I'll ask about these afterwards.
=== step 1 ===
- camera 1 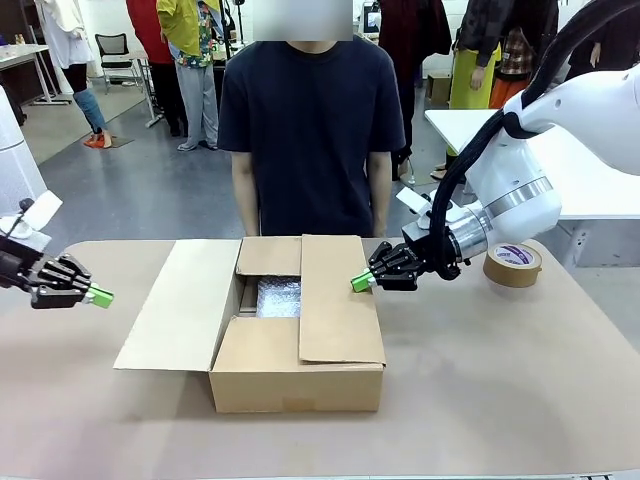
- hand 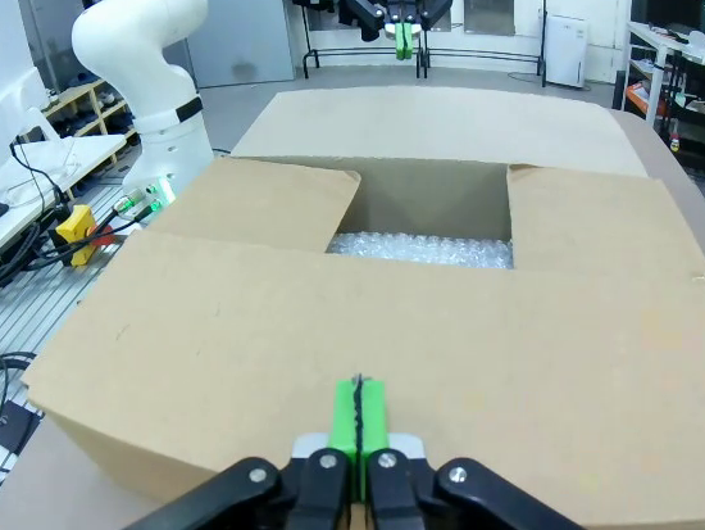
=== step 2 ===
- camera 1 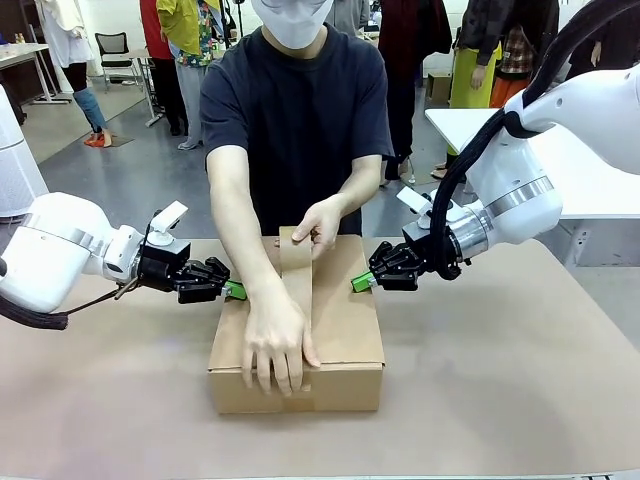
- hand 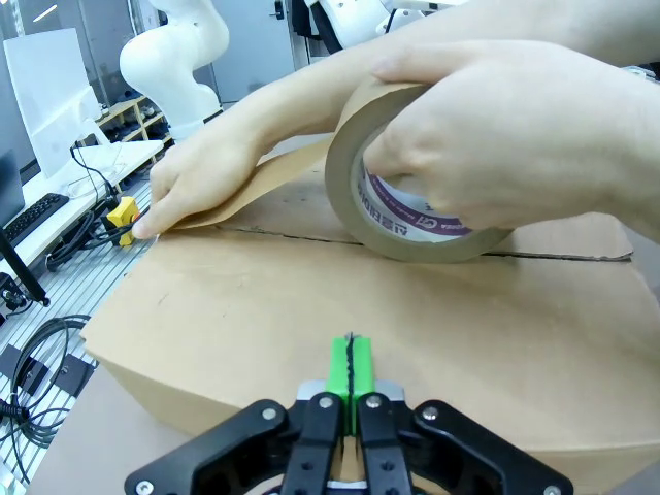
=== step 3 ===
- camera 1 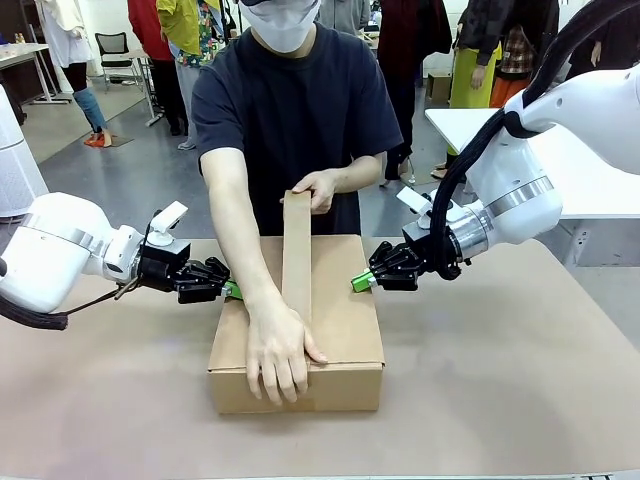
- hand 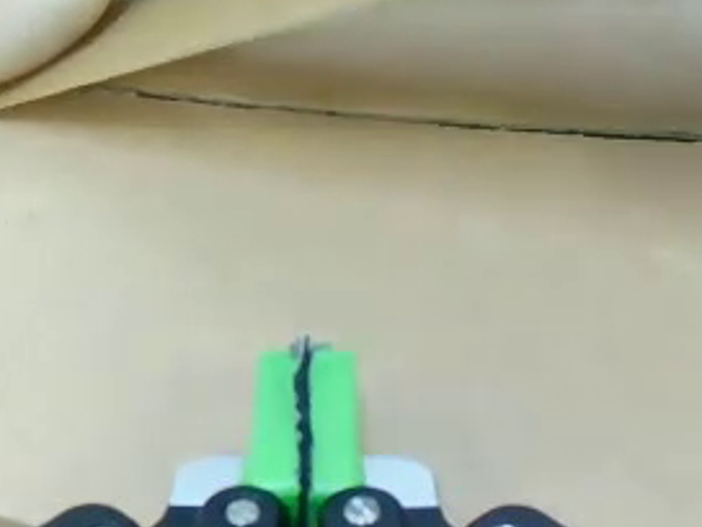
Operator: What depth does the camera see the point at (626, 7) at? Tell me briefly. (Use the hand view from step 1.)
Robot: The point at (626, 7) lies at roughly 2.82m from the camera.
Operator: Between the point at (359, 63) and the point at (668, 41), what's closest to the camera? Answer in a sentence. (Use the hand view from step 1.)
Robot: Checking the point at (359, 63) against the point at (668, 41), the one with less depth is the point at (668, 41).
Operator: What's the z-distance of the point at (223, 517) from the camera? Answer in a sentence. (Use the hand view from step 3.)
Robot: From where the picture was taken, the point at (223, 517) is about 0.11m away.
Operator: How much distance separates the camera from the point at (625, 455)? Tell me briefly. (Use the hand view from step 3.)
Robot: The depth of the point at (625, 455) is 0.16m.
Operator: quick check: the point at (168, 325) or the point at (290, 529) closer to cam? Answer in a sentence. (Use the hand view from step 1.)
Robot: Of the point at (168, 325) and the point at (290, 529), the one in front from the camera's view is the point at (290, 529).
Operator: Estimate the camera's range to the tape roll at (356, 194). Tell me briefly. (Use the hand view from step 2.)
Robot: The tape roll at (356, 194) is at a depth of 0.20m.
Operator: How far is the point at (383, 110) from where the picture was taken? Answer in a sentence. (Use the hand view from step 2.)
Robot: From where the picture was taken, the point at (383, 110) is about 0.16m away.
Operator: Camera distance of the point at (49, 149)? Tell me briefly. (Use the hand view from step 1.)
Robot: The point at (49, 149) lies at roughly 0.99m from the camera.
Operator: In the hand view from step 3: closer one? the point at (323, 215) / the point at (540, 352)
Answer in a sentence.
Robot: Depth-wise, of the point at (323, 215) and the point at (540, 352), the nearer is the point at (540, 352).
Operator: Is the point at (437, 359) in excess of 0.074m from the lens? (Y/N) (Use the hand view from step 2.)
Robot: Y
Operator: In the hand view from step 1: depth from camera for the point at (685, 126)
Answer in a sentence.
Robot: From where the picture was taken, the point at (685, 126) is about 2.14m away.
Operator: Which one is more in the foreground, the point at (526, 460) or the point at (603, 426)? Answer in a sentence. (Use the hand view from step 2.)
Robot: Out of the point at (526, 460) and the point at (603, 426), closest to the camera is the point at (526, 460).
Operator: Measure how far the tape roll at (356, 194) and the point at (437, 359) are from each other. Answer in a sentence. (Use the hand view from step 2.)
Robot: The Euclidean distance from the tape roll at (356, 194) to the point at (437, 359) measures 0.09m.
